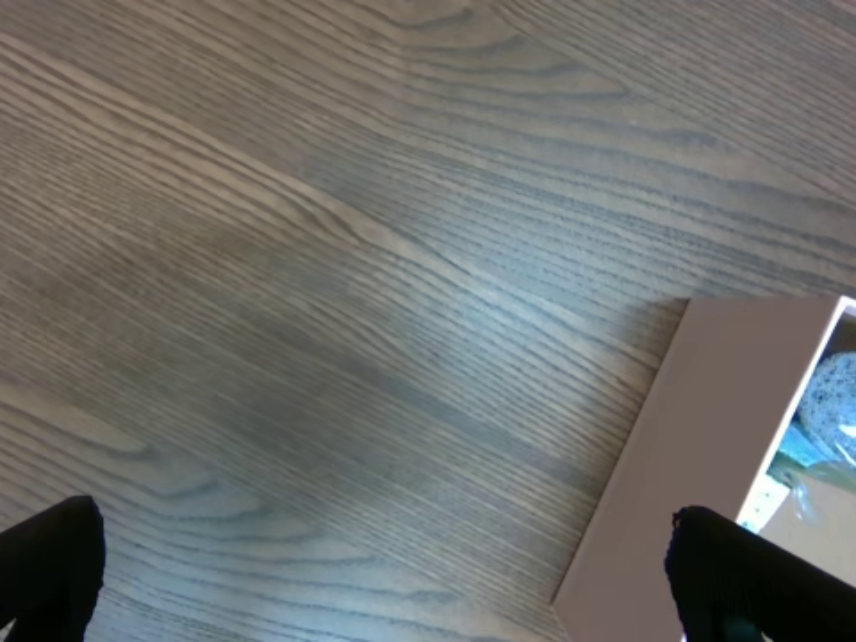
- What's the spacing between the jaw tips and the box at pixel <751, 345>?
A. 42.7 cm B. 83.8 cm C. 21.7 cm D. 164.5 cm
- C
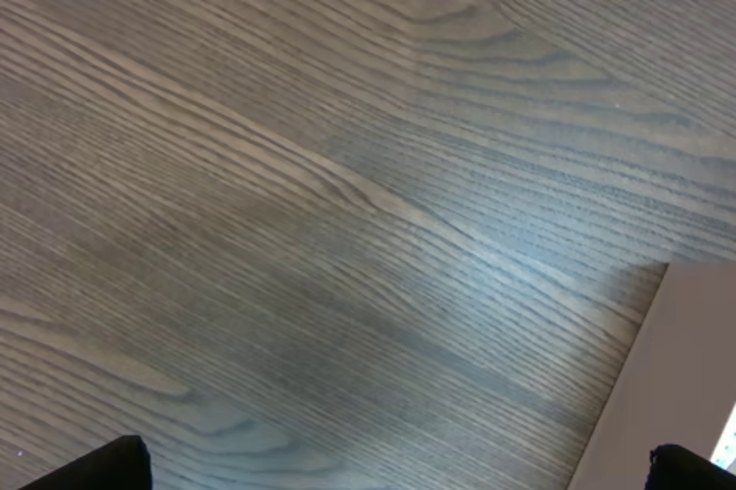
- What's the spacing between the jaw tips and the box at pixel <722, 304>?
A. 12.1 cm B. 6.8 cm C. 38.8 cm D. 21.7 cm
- D
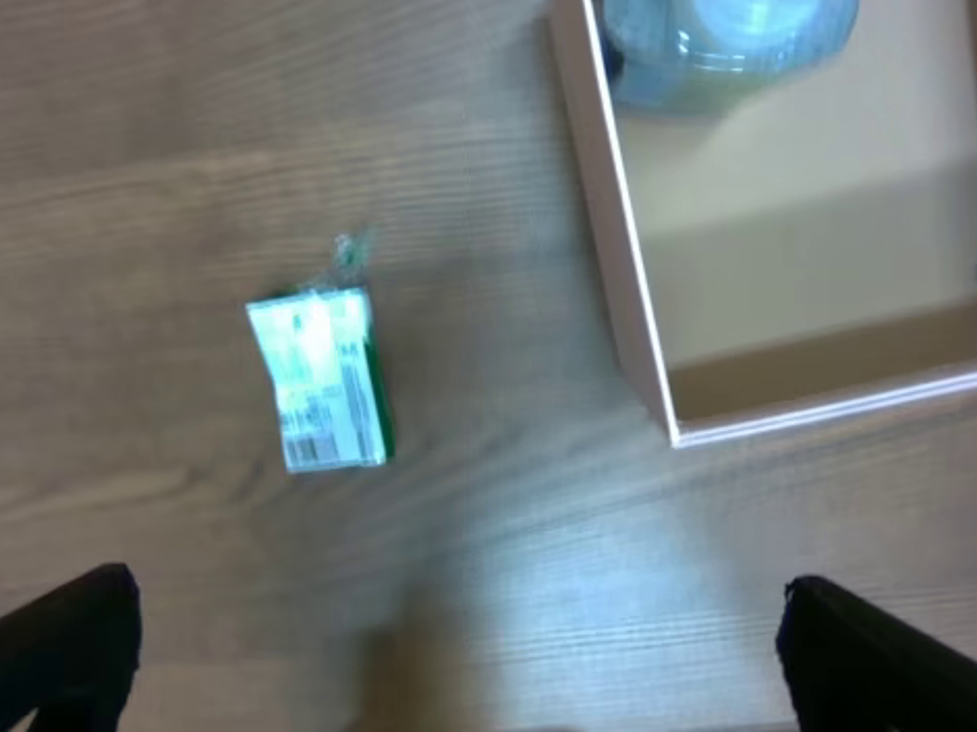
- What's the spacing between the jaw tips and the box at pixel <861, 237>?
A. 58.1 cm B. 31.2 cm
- B
